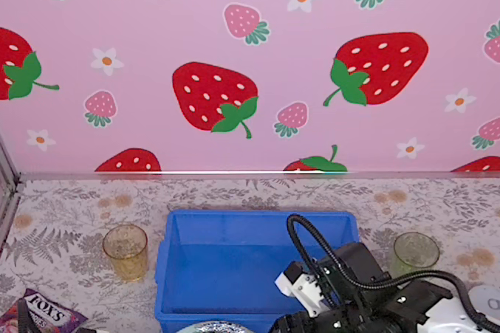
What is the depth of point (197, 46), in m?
1.037
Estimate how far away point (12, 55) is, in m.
1.020
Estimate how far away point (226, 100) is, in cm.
112.9
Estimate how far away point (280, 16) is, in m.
0.988
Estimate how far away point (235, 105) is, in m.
1.141
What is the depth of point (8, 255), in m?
1.100
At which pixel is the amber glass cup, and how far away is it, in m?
(127, 255), 0.977 m
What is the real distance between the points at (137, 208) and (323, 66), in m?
0.494
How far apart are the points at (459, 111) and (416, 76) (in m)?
0.142
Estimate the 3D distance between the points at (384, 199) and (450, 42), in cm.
34.6
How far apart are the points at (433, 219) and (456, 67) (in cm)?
31.7
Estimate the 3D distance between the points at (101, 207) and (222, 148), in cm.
30.0
